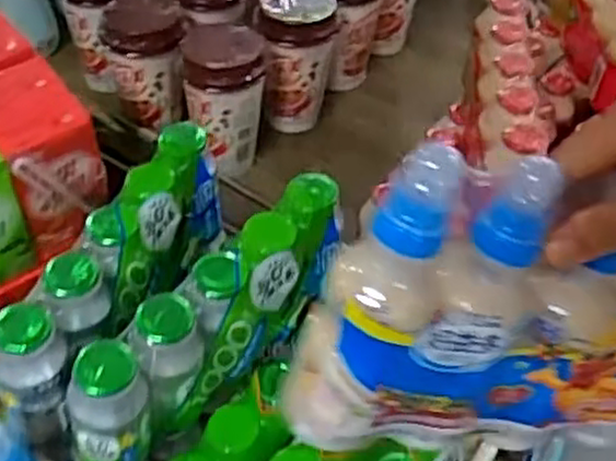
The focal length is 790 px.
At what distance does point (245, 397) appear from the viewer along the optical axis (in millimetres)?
530

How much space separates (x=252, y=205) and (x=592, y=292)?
372 mm

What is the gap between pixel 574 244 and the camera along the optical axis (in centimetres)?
36.4

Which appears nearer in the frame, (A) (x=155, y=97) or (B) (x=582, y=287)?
(B) (x=582, y=287)

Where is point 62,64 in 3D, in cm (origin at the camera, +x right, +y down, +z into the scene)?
(-29.1, -19.7, 91.7)

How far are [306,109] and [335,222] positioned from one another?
1.019 ft

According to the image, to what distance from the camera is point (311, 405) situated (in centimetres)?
38.9

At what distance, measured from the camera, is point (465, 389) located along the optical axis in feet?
1.312

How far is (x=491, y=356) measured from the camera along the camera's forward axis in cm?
38.4

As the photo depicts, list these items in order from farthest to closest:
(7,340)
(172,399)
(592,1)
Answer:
(592,1) → (172,399) → (7,340)

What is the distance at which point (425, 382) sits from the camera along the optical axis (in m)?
0.389

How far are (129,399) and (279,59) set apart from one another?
428 millimetres

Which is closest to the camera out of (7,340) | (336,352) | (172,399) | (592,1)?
(336,352)

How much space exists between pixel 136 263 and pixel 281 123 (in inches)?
14.72

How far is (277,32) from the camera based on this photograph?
0.735 metres

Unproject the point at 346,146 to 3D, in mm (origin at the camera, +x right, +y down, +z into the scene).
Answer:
(39, -88, 831)

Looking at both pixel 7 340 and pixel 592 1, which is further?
pixel 592 1

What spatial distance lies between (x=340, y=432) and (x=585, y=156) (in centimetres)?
17.3

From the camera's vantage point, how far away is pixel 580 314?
1.312 feet

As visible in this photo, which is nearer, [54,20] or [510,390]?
[510,390]

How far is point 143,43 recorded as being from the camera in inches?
27.91

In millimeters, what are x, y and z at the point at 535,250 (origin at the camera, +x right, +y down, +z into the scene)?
(101, 9, 364)

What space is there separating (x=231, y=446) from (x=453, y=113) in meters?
0.387
